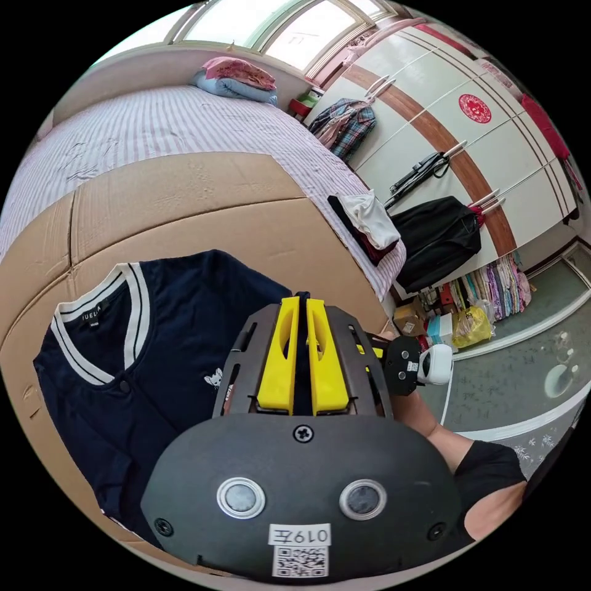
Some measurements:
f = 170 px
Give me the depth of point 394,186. 1.755 m.
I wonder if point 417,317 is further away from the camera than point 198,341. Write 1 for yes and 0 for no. 1
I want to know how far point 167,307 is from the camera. The depth is 0.289 m.
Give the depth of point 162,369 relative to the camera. The camera is 0.244 m from point 162,369.
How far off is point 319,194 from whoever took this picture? Point 319,194 sits about 0.798 m away.
